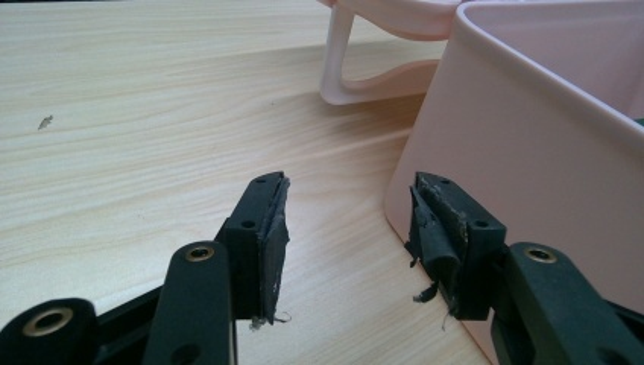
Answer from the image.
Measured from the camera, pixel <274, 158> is 24.2 centimeters away.
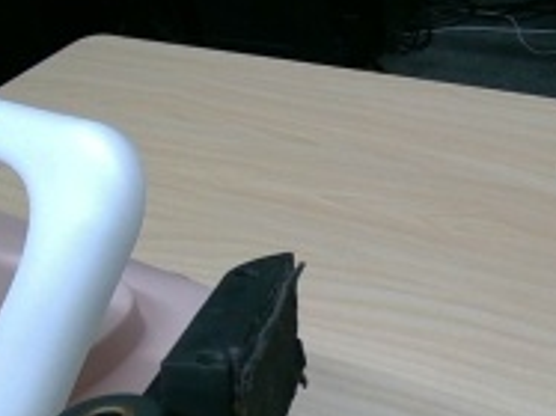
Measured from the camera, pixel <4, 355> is 13.2 centimeters away.
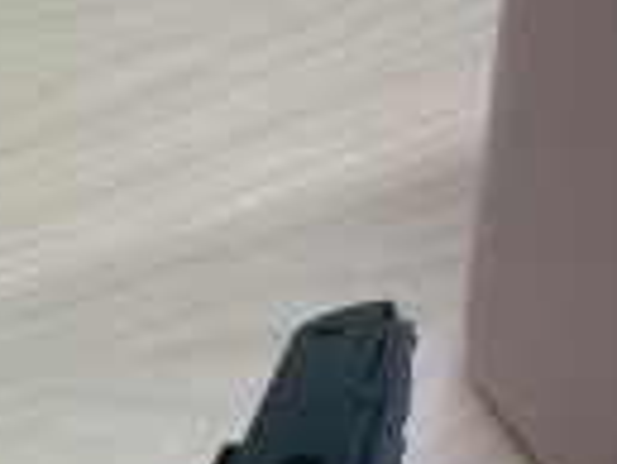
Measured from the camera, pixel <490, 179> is 19.6 centimeters away.
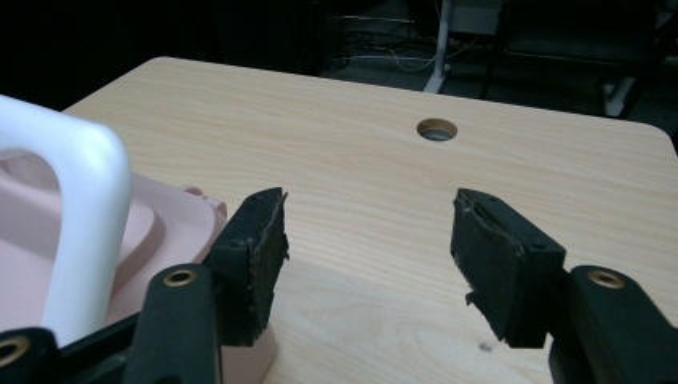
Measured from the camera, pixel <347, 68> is 185.0 centimeters away.
